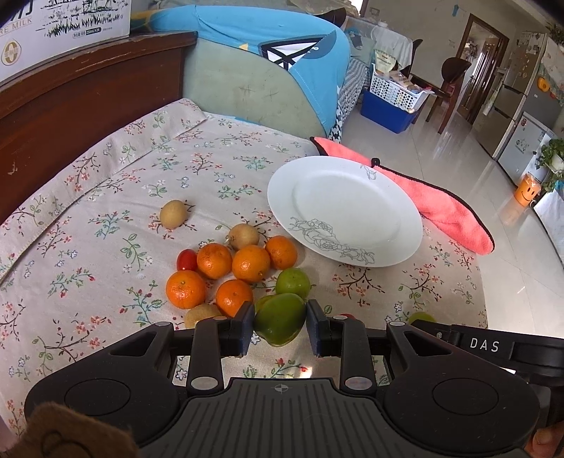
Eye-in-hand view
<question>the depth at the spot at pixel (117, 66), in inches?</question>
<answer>10.1 inches, roughly.</answer>
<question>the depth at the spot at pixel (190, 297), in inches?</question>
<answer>7.5 inches, roughly.</answer>
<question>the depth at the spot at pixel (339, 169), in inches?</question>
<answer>14.7 inches, roughly.</answer>
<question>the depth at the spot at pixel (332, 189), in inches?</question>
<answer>13.7 inches, roughly.</answer>
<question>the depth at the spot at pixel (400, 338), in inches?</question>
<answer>3.2 inches, roughly.</answer>
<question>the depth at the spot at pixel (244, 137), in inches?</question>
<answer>16.8 inches, roughly.</answer>
